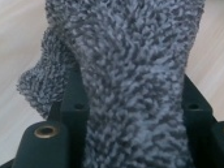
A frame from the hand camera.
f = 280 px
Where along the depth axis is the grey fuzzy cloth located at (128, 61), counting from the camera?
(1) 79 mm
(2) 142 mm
1

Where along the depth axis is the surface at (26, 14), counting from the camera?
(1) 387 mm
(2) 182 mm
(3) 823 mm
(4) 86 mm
2

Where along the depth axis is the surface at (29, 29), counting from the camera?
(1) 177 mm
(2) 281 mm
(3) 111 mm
1

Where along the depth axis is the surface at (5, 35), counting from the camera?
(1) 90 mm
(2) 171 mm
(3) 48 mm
2

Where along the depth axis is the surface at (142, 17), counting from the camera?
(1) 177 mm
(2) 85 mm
2

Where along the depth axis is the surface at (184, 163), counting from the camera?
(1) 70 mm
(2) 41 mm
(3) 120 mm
1

